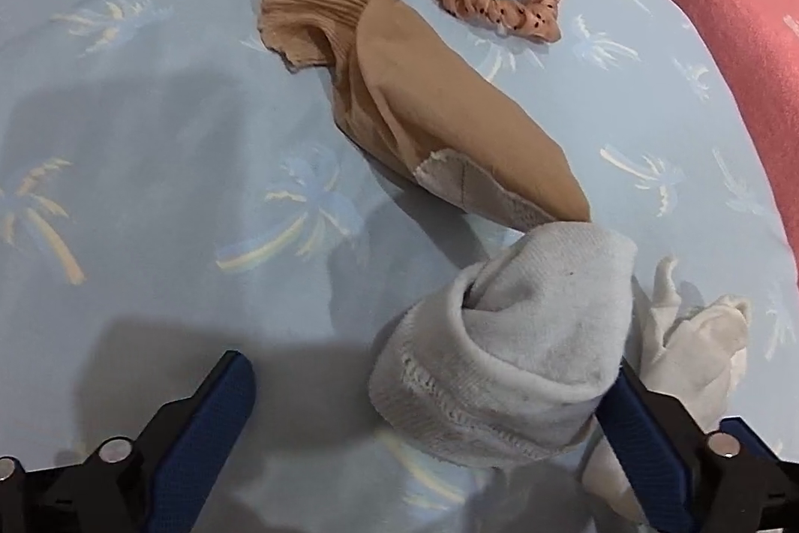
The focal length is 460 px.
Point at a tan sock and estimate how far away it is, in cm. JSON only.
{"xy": [410, 96], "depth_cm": 13.3}
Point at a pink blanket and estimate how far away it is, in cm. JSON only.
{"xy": [785, 51], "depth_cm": 30.6}
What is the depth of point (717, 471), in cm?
6.3
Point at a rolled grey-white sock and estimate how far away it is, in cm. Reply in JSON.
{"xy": [508, 359], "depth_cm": 8.9}
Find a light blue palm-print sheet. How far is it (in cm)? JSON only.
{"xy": [35, 111], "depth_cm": 11.8}
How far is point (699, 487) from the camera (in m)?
0.063
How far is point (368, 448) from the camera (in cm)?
11.6
